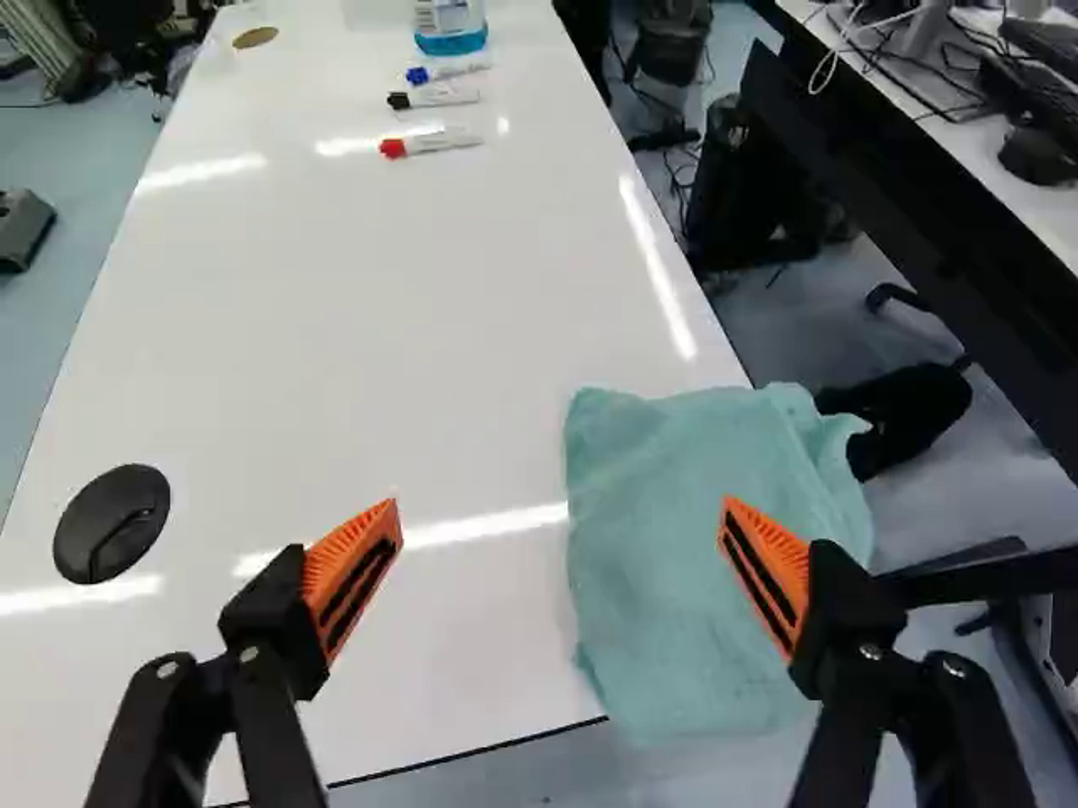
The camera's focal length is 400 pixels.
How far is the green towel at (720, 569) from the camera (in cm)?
21.1
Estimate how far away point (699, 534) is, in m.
0.23
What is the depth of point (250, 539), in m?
0.28
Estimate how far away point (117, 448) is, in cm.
31.6
